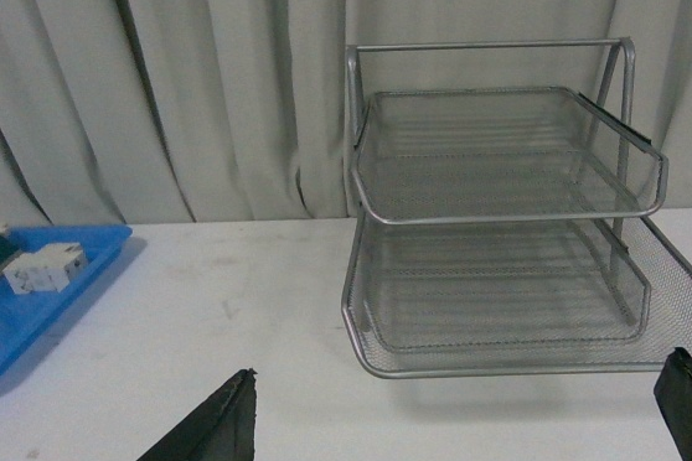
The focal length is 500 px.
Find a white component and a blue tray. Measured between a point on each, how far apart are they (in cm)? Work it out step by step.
White component: pixel (47, 268), depth ≈ 57.3 cm
Blue tray: pixel (34, 316), depth ≈ 51.7 cm
Difference across the image ≈ 5.7 cm
Depth difference = 57.3 − 51.7 = 5.6 cm
Straight-line distance = √(difference across the image² + depth difference²) = √(5.7² + 5.6²) = 8.0 cm
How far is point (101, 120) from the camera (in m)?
0.645
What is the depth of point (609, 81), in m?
0.628
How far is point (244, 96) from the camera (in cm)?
62.5
